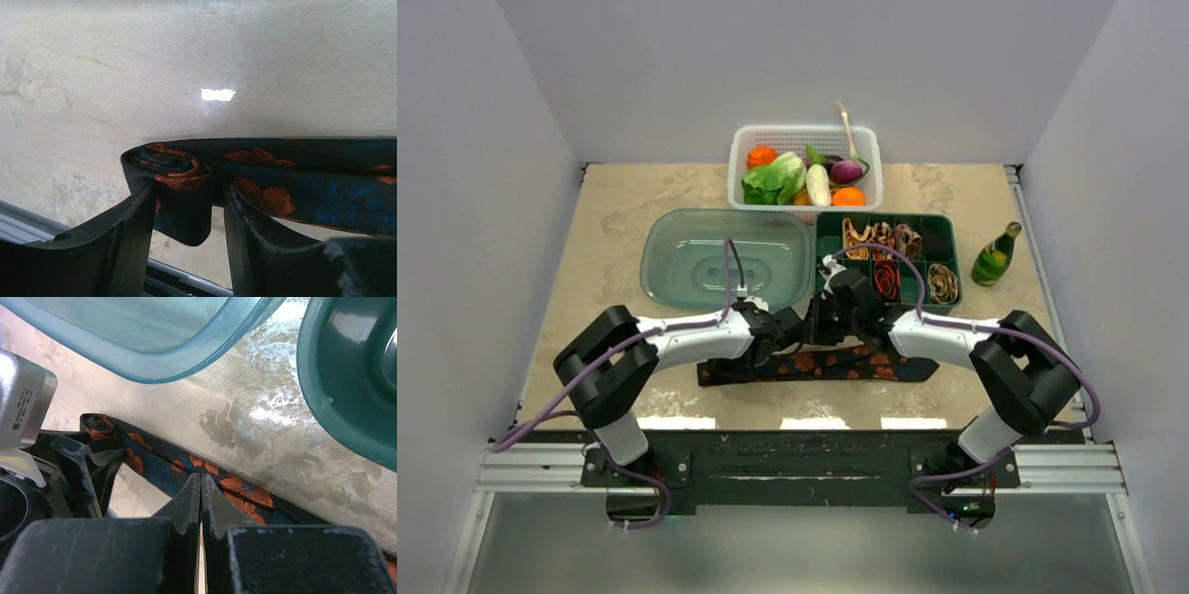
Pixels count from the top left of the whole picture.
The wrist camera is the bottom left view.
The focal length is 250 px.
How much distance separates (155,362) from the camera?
4.39 inches

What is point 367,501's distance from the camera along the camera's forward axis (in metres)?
0.14

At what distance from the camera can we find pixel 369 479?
0.14 m

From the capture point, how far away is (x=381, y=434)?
0.200 ft

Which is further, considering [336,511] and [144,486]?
[144,486]

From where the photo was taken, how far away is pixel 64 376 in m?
0.34

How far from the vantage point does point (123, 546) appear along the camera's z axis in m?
0.03

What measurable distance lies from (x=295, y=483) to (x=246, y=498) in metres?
0.04

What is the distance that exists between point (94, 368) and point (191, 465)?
179 millimetres

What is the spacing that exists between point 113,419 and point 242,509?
0.17 meters

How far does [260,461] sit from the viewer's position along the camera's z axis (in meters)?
0.17

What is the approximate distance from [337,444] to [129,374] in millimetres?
121

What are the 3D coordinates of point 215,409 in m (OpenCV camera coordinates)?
(0.009, -0.031, 0.190)

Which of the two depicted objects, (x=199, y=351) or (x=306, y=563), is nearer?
(x=306, y=563)

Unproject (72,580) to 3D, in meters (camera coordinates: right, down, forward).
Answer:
(-0.016, 0.016, 0.029)

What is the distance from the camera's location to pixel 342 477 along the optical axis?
14.3 centimetres

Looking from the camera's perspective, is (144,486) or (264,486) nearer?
(264,486)

